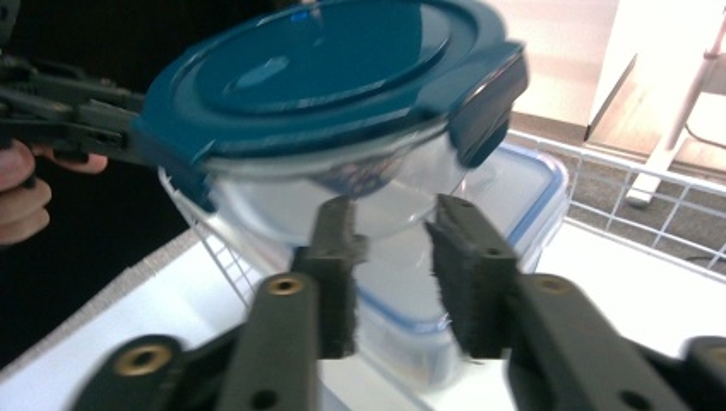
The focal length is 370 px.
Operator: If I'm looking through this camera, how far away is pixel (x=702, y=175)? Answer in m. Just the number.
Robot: 1.374
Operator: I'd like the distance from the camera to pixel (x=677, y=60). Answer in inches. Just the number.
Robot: 73.5
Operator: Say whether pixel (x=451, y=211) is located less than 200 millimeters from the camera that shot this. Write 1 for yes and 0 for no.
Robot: 1
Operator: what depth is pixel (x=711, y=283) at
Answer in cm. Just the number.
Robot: 41.2
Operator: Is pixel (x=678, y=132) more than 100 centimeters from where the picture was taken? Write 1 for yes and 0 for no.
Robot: 1
